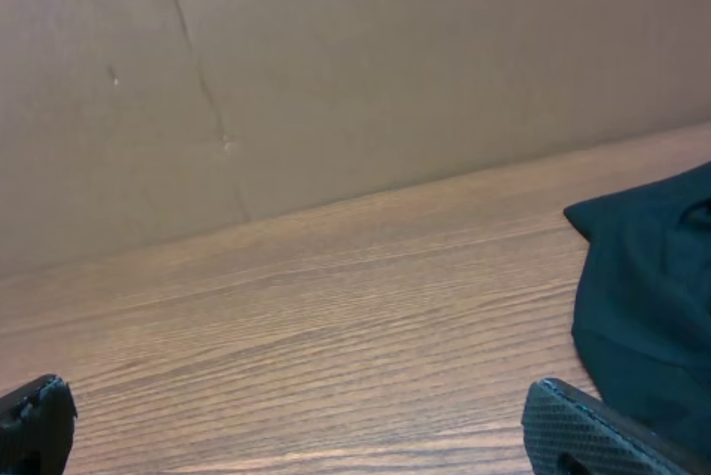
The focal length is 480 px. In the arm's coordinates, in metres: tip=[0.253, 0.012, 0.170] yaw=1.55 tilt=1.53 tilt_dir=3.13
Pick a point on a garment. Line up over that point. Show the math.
Garment: at (677, 294)
Where the gripper would land: below the picture
Offset right in the picture ~ 0.216 m
Offset up in the picture ~ 0.196 m
Picture right, in the arm's axes = (cos(yaw), sin(yaw)) = (cos(1.55), sin(1.55)) = (0.021, 1.000)
Picture up, in the arm's axes = (-sin(yaw), cos(yaw)) = (-1.000, 0.021)
Move = offset right * picture right + offset up * picture up = 0.216 * (0.021, 1.000) + 0.196 * (-1.000, 0.021) = (-0.191, 0.220) m
Goal = tip + move = (0.253, 0.012) + (-0.191, 0.220) = (0.062, 0.232) m
Distance to move = sqrt((-0.191)**2 + 0.220**2) = 0.291 m
Already lined up (within 0.02 m)? 0.291 >= 0.02, so no
